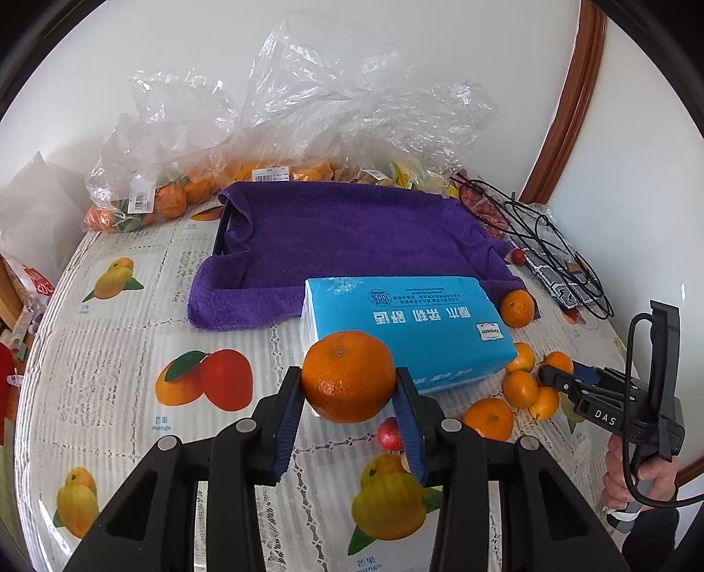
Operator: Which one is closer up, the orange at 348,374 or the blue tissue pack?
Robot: The orange.
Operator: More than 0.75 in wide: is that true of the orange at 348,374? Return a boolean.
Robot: True
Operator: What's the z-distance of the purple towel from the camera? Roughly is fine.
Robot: Around 12 in.
